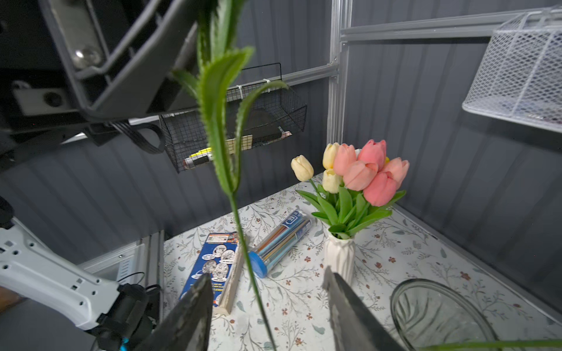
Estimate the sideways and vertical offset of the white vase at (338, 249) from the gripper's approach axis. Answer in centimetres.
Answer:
right: 12.2cm, down: 19.9cm
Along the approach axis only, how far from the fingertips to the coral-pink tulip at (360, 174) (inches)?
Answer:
6.2in
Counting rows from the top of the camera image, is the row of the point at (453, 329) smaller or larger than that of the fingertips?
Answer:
larger
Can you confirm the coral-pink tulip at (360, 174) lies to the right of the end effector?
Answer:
yes
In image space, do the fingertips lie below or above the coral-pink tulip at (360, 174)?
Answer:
below
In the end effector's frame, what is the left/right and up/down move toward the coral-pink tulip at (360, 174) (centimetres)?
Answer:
right: 10.8cm, down: 2.5cm
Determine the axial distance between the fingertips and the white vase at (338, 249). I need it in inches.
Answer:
8.3in
